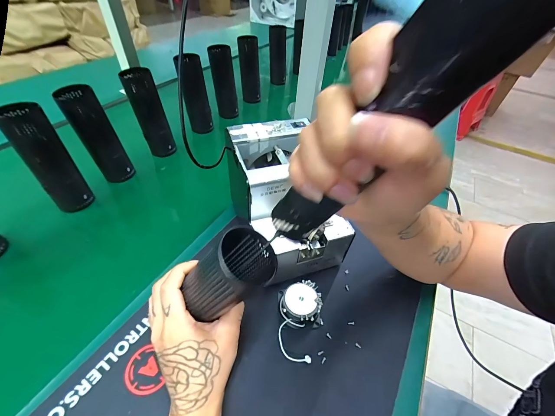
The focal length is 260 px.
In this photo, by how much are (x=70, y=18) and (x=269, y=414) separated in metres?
2.214

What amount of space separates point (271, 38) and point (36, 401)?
3.193 ft

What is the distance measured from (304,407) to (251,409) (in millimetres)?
54

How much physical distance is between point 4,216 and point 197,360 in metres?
0.426

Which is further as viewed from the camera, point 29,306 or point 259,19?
point 259,19

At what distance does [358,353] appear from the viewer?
301mm

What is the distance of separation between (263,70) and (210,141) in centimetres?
63.3

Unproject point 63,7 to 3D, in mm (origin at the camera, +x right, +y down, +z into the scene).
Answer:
(-1238, -1162, 1484)

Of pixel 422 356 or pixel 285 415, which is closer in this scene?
pixel 285 415

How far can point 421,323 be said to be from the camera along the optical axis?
34.0 centimetres

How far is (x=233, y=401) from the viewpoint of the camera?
257mm

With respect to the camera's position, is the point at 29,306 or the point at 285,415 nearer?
the point at 285,415

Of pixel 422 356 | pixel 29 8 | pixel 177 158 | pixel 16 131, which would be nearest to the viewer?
pixel 422 356

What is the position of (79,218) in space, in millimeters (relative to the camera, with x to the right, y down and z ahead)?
(-368, 19, 477)

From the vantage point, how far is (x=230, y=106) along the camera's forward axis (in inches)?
27.86

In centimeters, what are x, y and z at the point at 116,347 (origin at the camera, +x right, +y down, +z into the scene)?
(-18.3, 16.0, 29.3)

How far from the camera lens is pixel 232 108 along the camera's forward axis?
710 millimetres

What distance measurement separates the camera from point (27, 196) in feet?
1.447

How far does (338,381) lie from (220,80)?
2.234 ft

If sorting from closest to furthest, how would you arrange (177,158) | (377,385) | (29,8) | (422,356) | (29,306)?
(377,385), (422,356), (29,306), (177,158), (29,8)

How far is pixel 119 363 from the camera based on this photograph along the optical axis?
282mm

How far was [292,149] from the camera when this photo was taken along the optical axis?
373 millimetres

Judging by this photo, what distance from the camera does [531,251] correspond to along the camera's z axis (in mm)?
233
